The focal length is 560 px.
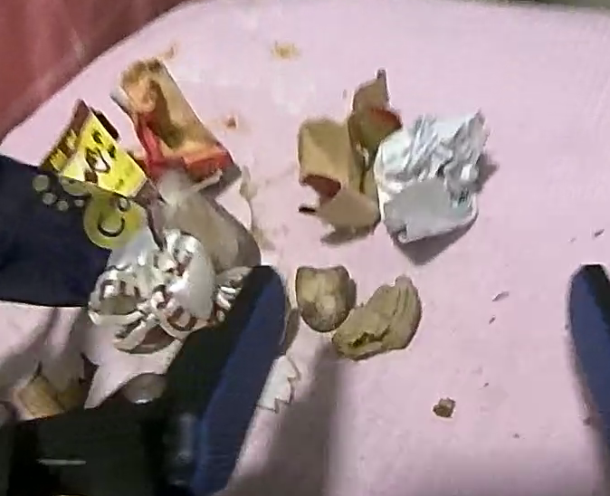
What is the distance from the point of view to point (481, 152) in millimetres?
183

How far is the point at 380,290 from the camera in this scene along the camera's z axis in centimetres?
15.6

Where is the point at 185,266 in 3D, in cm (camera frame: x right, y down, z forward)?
(-3.3, 0.6, 15.2)

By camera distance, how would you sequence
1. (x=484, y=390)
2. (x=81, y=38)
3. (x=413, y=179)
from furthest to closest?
1. (x=81, y=38)
2. (x=413, y=179)
3. (x=484, y=390)

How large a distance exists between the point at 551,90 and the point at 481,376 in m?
0.118

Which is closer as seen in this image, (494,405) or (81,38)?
(494,405)

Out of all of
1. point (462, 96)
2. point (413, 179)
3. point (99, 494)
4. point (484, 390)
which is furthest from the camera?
point (462, 96)

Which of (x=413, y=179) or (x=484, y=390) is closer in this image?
(x=484, y=390)

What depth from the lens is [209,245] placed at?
17.4 cm

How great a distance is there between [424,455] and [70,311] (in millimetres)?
132

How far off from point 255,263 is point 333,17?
0.146 m

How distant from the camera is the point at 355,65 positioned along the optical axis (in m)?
0.237

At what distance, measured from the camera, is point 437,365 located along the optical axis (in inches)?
5.56

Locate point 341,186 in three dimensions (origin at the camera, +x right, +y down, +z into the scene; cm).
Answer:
(1.1, -1.9, 17.3)

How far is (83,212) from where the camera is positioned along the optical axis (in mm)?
173

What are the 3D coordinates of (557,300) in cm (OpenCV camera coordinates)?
(6.7, 1.6, 14.0)

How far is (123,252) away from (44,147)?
0.131 metres

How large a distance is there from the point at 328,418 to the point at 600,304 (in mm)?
73

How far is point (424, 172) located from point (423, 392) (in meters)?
0.072

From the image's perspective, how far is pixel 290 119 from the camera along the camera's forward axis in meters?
0.228

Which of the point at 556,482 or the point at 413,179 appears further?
the point at 413,179

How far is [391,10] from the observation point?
0.841ft

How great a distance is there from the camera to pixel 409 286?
15.4 cm
